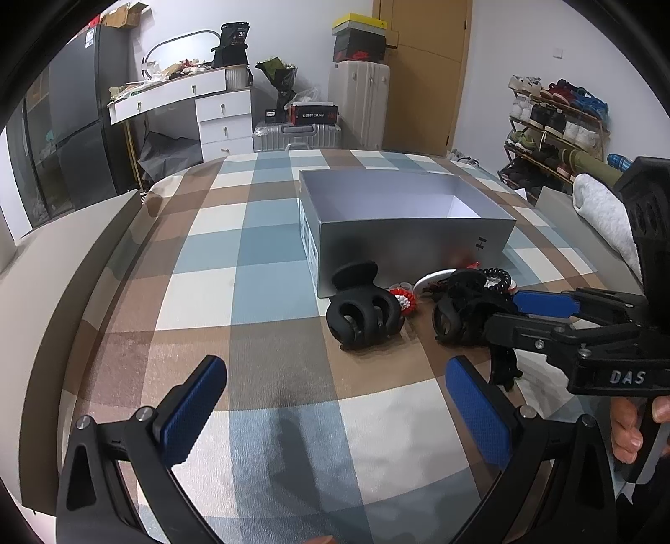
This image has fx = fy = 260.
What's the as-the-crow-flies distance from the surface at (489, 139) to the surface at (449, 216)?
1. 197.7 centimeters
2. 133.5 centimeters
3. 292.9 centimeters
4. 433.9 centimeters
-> 1. 197.7 centimeters
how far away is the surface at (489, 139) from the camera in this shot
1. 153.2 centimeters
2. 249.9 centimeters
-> 1. 153.2 centimeters
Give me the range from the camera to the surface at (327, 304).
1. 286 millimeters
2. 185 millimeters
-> 2. 185 millimeters
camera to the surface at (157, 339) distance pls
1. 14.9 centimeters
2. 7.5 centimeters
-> 1. 14.9 centimeters
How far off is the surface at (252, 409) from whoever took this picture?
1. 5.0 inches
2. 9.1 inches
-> 1. 5.0 inches
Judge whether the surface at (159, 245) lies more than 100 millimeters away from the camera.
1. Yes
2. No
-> 1. Yes
